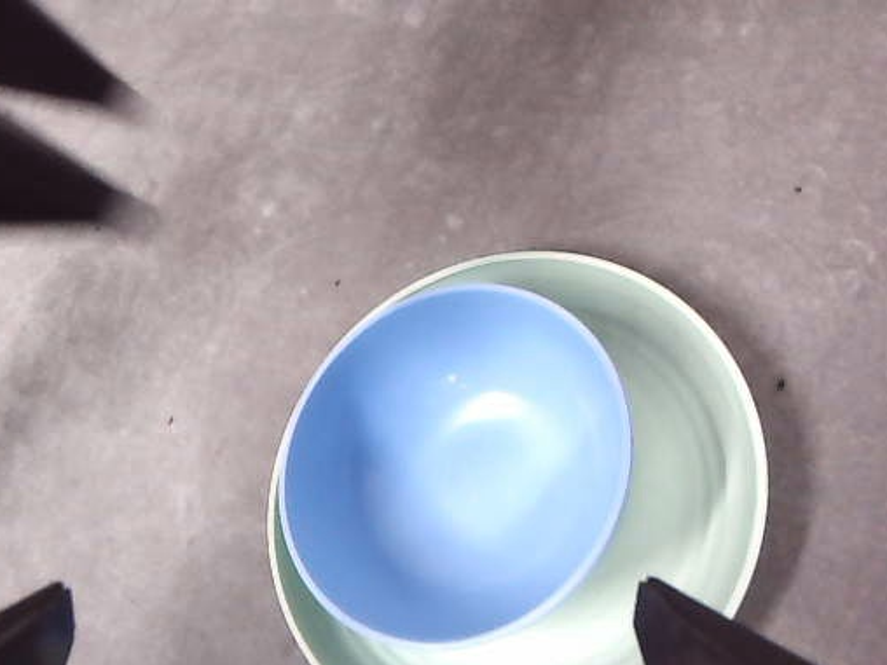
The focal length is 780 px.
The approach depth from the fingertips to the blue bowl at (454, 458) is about 21 centimeters.
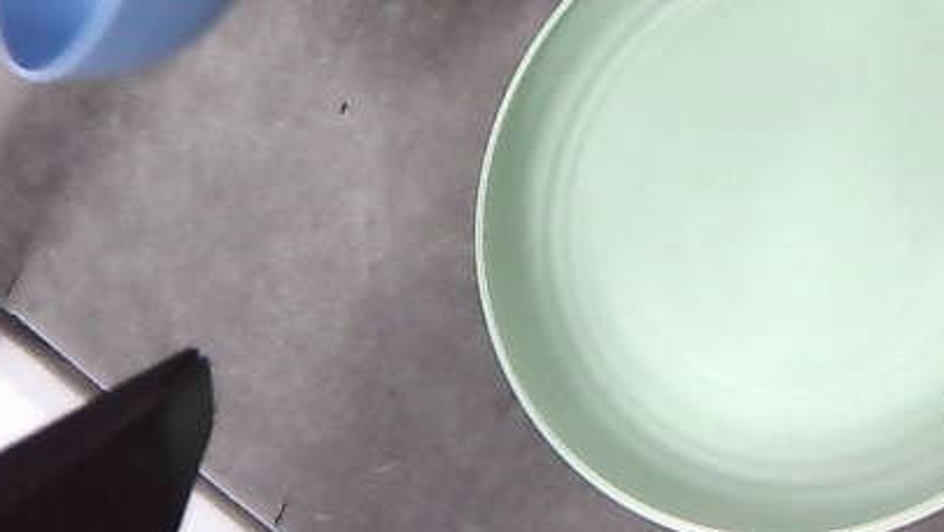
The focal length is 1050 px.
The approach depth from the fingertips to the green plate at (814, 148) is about 19 centimeters.
